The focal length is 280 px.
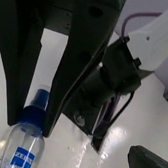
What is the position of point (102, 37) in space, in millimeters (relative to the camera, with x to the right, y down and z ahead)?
(8, -22, 137)

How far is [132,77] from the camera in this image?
484 mm

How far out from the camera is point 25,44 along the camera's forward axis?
16.5 cm

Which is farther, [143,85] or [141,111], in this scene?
[143,85]

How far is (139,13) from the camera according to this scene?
0.774 meters

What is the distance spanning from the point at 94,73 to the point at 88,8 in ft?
1.380

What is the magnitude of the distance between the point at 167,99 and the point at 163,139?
163mm

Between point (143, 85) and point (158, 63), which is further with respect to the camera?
point (143, 85)

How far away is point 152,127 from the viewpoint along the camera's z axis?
0.716m

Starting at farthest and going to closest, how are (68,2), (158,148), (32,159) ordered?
(158,148) > (32,159) > (68,2)

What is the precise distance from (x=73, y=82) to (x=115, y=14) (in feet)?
0.174

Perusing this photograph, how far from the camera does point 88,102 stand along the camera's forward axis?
55.6 centimetres

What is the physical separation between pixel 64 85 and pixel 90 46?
0.108 ft

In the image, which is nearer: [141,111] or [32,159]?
[32,159]

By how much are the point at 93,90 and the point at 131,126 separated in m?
0.167

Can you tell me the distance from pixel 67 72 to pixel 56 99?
22 mm

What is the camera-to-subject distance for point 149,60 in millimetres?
462

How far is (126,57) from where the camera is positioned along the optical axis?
0.480 metres

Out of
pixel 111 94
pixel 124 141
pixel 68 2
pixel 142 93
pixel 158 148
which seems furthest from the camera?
pixel 142 93

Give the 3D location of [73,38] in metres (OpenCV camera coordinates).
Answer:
(-0.006, -0.022, 0.143)

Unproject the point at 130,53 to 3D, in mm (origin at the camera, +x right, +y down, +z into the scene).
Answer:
(78, -48, 476)

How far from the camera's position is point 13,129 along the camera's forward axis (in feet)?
0.620

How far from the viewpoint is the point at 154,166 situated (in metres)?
0.108
